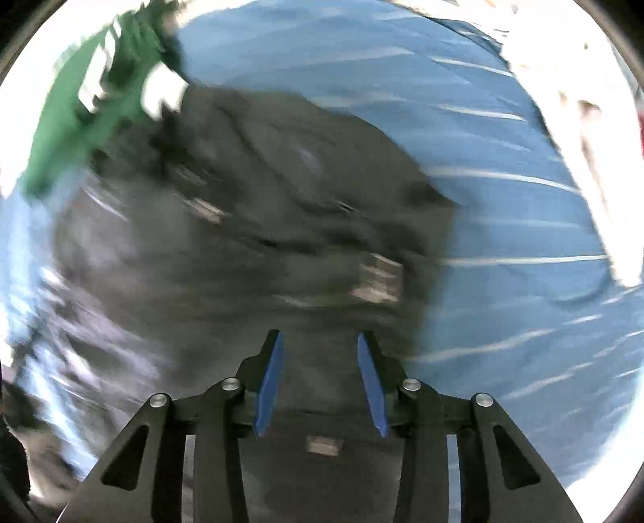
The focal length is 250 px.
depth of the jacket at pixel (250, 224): 7.7 inches.
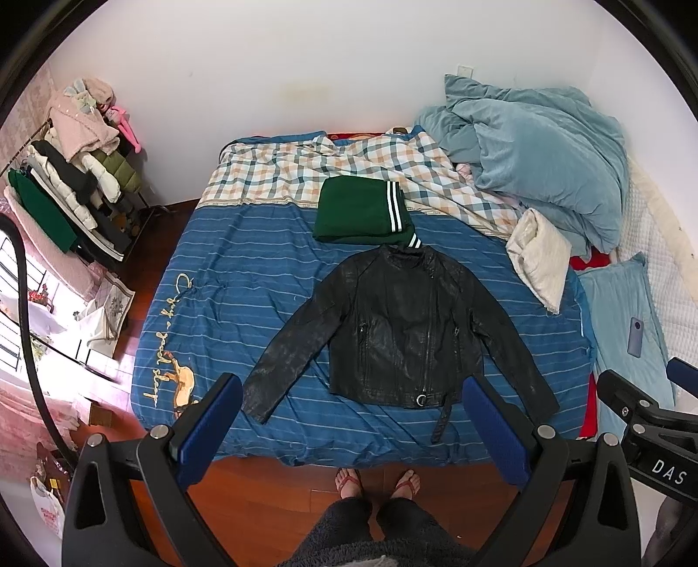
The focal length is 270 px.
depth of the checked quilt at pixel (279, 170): 41.4 inches.
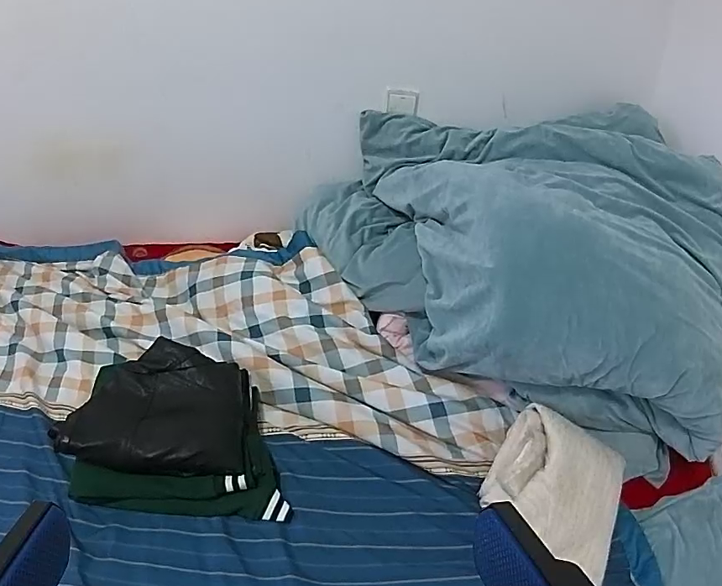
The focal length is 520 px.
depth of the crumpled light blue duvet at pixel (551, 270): 35.4 inches.
